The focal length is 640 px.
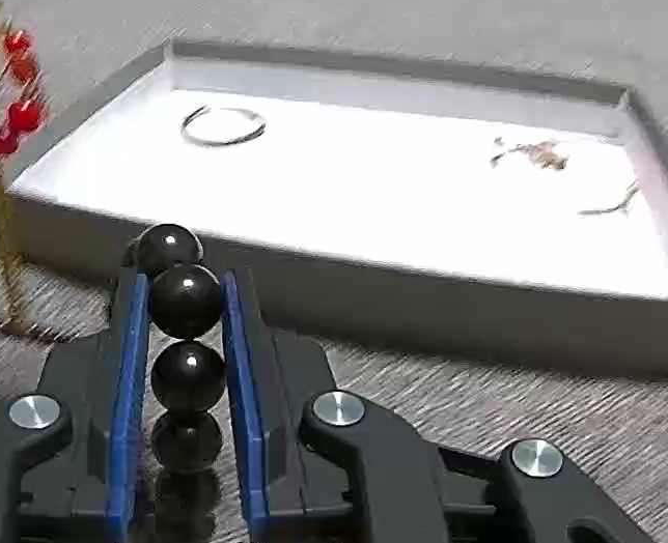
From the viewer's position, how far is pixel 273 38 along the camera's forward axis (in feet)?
1.523

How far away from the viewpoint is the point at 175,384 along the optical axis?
115 millimetres

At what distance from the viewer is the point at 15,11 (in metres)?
0.488

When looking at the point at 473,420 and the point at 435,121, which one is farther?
the point at 435,121

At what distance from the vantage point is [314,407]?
0.086 m

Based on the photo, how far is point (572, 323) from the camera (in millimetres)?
208

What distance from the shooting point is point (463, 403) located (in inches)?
8.16

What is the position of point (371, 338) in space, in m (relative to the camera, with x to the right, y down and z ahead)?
(0.014, 0.024, 0.226)

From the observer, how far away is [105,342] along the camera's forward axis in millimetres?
98

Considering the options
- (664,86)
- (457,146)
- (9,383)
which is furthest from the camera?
(664,86)

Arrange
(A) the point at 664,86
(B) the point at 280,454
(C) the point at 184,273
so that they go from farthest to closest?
(A) the point at 664,86, (C) the point at 184,273, (B) the point at 280,454

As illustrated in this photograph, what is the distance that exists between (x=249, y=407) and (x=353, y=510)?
2.1 centimetres

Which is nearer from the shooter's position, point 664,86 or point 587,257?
point 587,257

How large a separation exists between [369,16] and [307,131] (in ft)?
0.715

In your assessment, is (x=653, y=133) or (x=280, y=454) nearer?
(x=280, y=454)

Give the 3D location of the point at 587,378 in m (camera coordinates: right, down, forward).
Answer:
(0.092, 0.041, 0.215)

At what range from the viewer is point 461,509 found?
7.6cm

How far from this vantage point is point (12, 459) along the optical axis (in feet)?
0.226

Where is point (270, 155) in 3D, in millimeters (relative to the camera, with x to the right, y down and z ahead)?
(-33, -60, 330)

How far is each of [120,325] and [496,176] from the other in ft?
0.840

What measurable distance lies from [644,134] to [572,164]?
1.79 inches

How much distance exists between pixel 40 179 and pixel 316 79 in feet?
0.579

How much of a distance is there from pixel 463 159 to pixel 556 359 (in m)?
0.147
